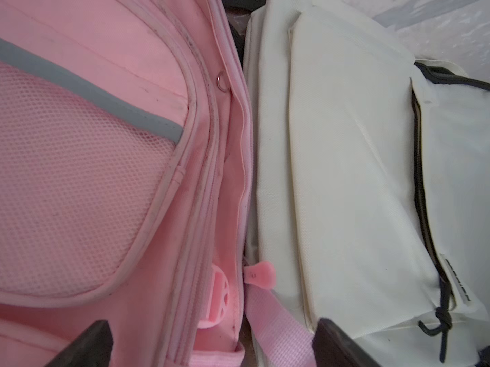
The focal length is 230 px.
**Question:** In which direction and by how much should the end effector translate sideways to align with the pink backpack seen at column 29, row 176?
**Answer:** Left: 0.076 meters

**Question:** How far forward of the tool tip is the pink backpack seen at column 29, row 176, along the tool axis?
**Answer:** 0.027 meters

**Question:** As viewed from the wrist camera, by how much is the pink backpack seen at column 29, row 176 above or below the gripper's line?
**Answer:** Up: 0.054 meters

